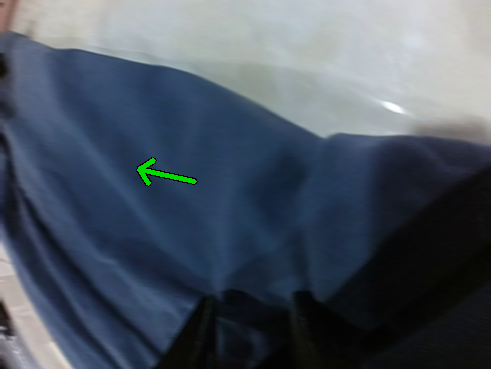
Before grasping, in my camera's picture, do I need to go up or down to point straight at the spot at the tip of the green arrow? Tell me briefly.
That's a move up.
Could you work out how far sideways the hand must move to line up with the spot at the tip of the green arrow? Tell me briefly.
From here, 5.2 cm to the left.
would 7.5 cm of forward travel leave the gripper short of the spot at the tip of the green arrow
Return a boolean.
false
